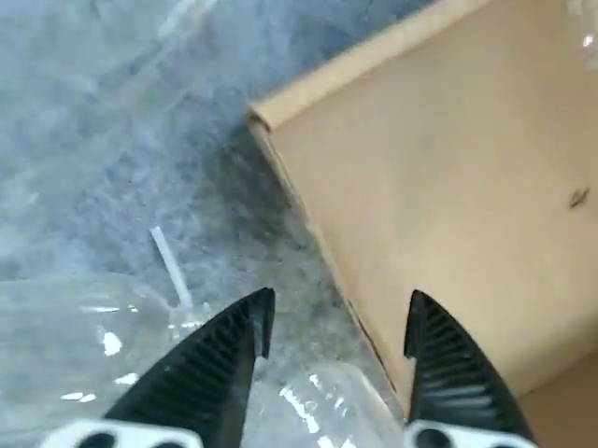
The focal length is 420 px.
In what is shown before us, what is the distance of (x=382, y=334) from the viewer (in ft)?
0.491

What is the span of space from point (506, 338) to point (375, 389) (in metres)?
0.053

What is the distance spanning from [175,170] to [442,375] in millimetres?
92

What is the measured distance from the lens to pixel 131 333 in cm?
13.5

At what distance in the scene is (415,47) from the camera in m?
0.129

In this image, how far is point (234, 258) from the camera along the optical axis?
13.6cm

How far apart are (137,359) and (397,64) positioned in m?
0.125

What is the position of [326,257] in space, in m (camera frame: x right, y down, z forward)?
(0.006, 0.011, 0.140)

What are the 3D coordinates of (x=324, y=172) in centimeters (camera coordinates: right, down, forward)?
(0.5, -1.7, 13.4)

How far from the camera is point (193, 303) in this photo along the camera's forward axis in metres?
0.137

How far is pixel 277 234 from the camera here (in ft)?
0.448

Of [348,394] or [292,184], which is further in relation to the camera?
[348,394]

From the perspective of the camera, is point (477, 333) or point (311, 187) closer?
point (311, 187)

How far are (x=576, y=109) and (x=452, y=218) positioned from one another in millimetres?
56

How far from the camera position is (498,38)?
0.134m

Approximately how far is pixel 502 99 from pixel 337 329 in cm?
9.5

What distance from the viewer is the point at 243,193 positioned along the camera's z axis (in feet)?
0.432

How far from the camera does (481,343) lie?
0.517 feet

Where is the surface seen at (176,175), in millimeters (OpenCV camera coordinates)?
(-40, -15, 127)

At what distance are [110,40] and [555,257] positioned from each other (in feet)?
0.534
